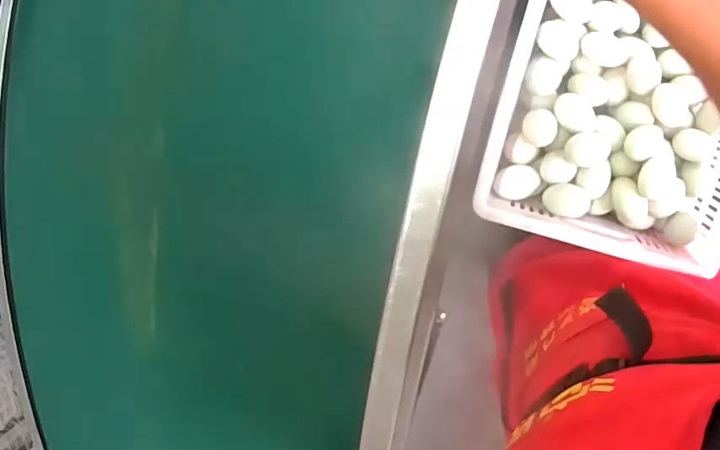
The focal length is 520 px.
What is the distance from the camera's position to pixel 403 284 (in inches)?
21.04

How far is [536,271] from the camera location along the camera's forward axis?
2.111ft

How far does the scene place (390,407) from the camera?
587mm

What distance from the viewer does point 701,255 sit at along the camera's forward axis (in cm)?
53.6

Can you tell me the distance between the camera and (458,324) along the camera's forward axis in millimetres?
1517

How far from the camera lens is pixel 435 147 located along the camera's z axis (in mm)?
490

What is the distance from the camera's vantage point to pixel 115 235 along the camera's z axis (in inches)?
25.91
